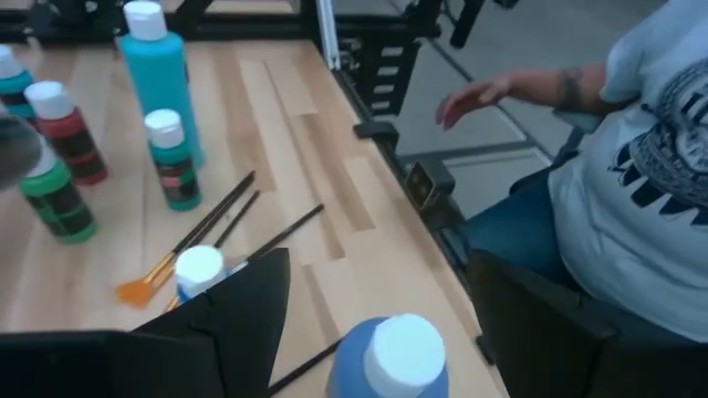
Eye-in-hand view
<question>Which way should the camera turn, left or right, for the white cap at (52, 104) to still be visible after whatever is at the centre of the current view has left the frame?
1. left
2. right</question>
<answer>1.</answer>
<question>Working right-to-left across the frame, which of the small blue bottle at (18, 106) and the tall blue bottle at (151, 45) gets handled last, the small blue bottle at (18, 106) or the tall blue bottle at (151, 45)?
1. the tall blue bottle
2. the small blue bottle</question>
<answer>2.</answer>
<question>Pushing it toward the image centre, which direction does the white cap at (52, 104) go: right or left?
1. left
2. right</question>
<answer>2.</answer>
